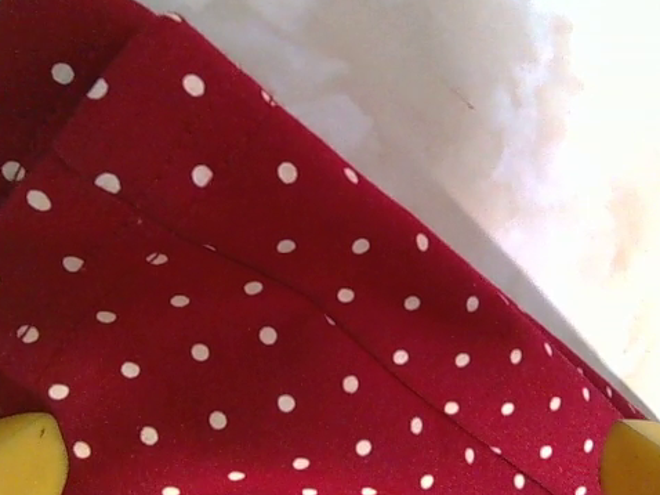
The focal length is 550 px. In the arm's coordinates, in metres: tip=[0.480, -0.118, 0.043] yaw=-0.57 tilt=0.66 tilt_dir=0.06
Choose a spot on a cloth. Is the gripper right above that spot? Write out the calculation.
Cloth: at (285, 386)
Spot straight below the gripper: (291, 416)
Offset right in the picture ≈ -0.001 m
Offset up in the picture ≈ 0.005 m
Picture right, in the arm's axes = (cos(yaw), sin(yaw)) = (cos(-0.57), sin(-0.57)) = (0.842, -0.540)
Picture up, in the arm's axes = (-sin(yaw), cos(yaw)) = (0.540, 0.842)
Move = offset right * picture right + offset up * picture up = -0.001 * (0.842, -0.540) + 0.005 * (0.540, 0.842) = (0.002, 0.005) m
Goal = tip + move = (0.480, -0.118) + (0.002, 0.005) = (0.482, -0.113) m
Distance to move = sqrt(0.002^2 + 0.005^2) = 0.005 m
Lined up (within 0.02 m)? 0.005 < 0.02, so yes
